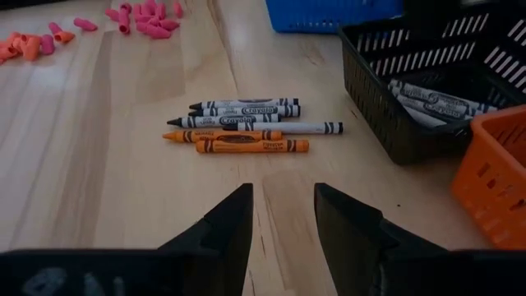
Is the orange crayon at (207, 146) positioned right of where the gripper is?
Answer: No
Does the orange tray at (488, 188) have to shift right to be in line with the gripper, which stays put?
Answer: No
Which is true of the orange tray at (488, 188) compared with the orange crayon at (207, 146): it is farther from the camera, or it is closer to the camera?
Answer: Closer
